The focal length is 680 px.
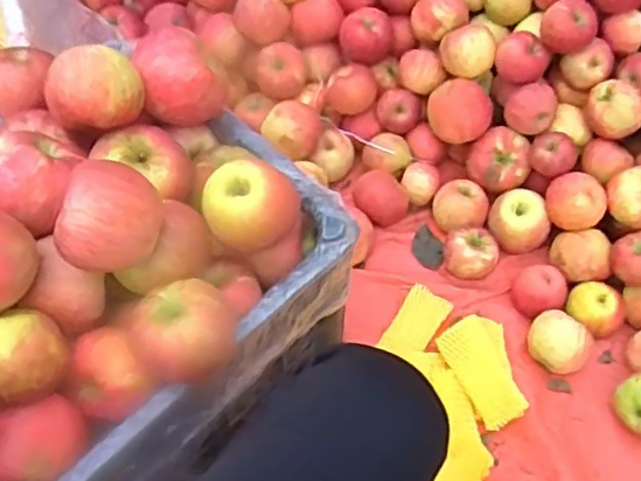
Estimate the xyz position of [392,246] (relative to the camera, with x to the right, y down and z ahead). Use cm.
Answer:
(10.3, 0.9, 95.5)

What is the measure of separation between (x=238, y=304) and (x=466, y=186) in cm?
48.0

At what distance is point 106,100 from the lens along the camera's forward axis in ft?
1.794

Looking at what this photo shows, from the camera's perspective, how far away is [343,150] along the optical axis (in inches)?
38.40

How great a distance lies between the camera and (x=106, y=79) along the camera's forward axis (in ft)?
1.785

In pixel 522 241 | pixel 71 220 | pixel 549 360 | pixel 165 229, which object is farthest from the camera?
pixel 522 241

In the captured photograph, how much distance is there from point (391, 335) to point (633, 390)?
29.5 centimetres

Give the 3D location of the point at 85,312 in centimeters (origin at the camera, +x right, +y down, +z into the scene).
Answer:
(-17.4, 5.3, 51.4)

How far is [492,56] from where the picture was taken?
0.917 metres

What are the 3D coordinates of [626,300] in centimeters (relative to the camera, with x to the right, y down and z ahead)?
(40.6, 8.0, 87.8)

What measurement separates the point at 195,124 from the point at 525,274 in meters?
0.490

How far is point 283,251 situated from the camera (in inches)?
23.58

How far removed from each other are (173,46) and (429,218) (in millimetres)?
477

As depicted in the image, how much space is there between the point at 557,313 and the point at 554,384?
0.311ft

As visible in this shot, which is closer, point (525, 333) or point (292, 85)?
point (525, 333)

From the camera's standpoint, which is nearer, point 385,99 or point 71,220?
point 71,220

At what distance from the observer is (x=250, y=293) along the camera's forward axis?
57.2cm

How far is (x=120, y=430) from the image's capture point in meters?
0.506

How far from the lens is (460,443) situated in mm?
757

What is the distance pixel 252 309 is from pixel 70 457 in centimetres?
16.9

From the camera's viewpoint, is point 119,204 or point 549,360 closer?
point 119,204

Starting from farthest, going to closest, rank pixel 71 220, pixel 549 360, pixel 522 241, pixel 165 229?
pixel 522 241
pixel 549 360
pixel 165 229
pixel 71 220

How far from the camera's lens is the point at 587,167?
0.928 meters
